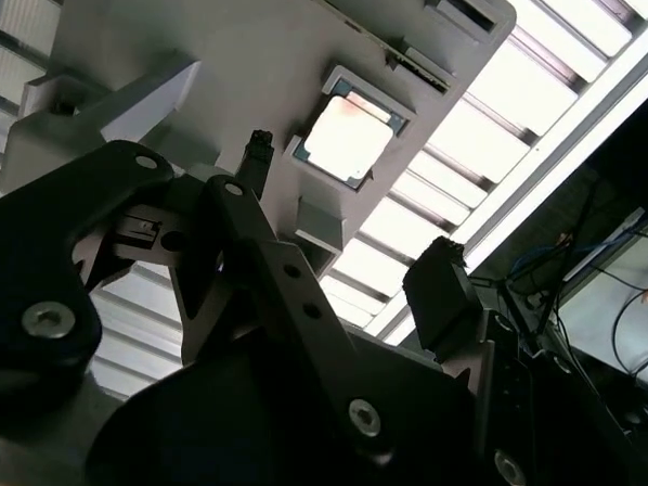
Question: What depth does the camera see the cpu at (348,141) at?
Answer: Somewhere near 256mm.

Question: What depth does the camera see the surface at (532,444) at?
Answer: Somewhere near 75mm.

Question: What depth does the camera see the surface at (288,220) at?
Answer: Somewhere near 303mm.

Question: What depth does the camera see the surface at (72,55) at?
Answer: Somewhere near 244mm.

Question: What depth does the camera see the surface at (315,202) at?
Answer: Somewhere near 295mm.

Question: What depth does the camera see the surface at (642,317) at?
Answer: Somewhere near 1300mm.

